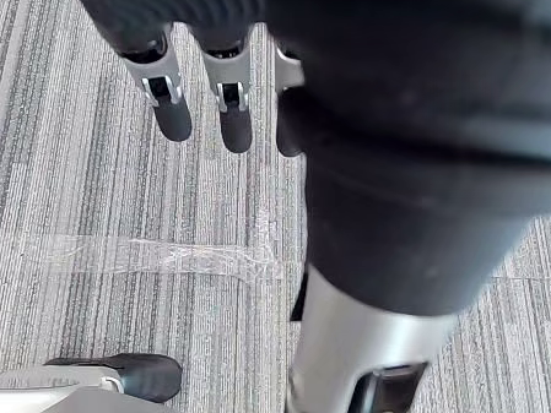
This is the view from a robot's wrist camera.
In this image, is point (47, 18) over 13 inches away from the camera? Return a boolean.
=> True
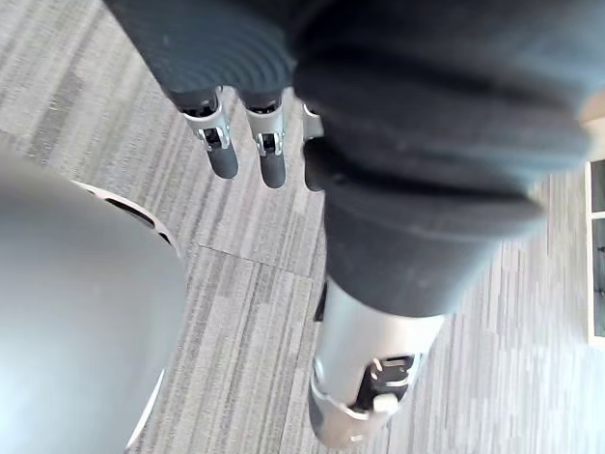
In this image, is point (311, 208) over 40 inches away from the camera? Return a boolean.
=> False
